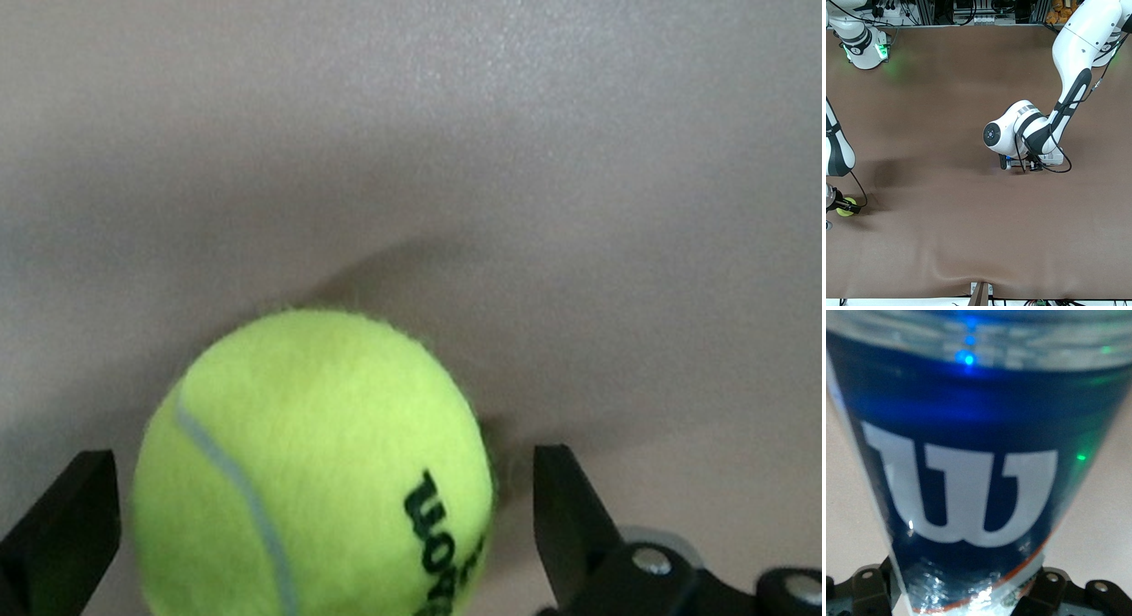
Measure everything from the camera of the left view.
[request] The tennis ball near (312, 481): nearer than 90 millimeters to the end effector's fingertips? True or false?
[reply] true
